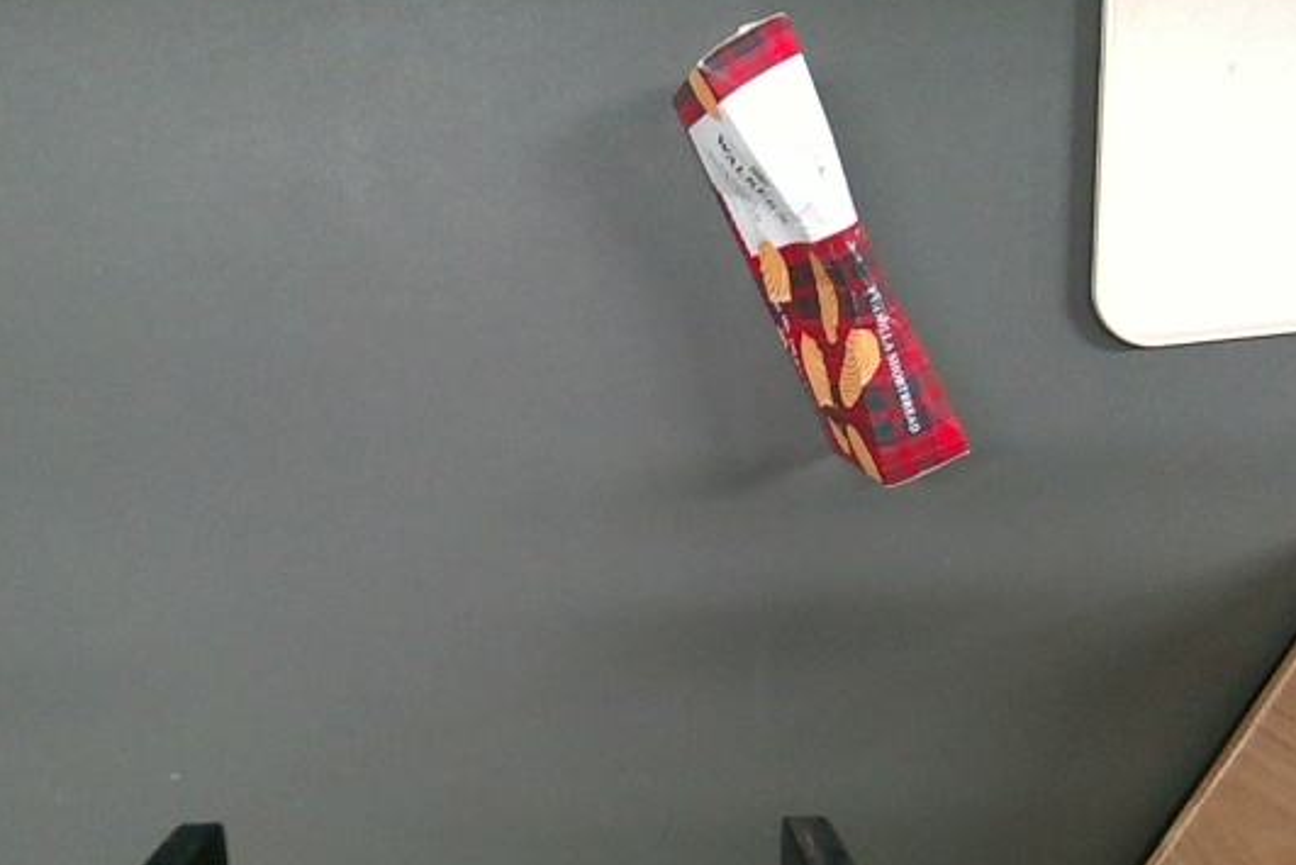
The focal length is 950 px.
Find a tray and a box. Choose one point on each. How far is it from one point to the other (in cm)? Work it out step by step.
Tray: at (1219, 137), depth: about 48.1 cm
Box: at (827, 247), depth: about 41.0 cm
Gap in the image plane: about 23.4 cm
Depth gap = 48.1 - 41.0 = 7.1 cm
Distance = sqrt(gap in the image plane^2 + depth gap^2) = sqrt(23.4^2 + 7.1^2) = 24.5 cm
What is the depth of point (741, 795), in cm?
60.2
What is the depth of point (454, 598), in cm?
57.2
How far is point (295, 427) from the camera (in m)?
0.547
